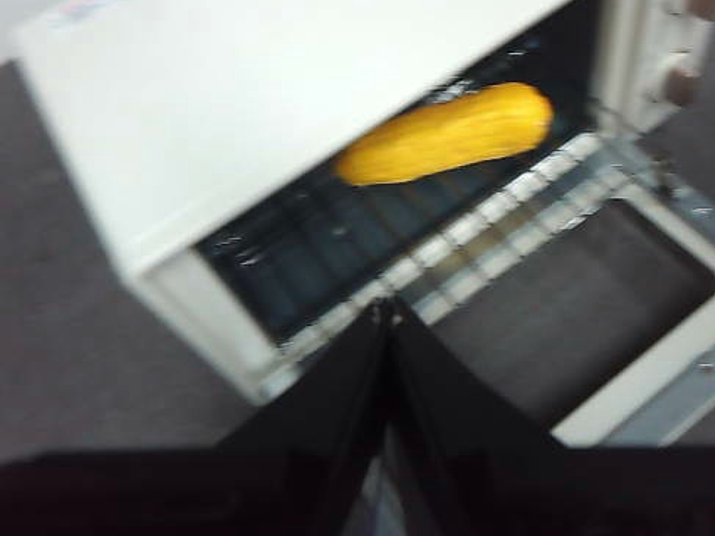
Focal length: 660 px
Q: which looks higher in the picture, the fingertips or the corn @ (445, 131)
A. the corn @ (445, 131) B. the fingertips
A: A. the corn @ (445, 131)
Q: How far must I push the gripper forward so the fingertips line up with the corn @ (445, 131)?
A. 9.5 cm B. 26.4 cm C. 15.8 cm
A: B. 26.4 cm
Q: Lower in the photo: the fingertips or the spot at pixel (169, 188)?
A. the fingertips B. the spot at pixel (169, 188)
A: A. the fingertips
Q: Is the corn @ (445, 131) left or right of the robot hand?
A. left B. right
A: B. right
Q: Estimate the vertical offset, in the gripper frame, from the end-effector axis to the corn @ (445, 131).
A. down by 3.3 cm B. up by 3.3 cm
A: A. down by 3.3 cm
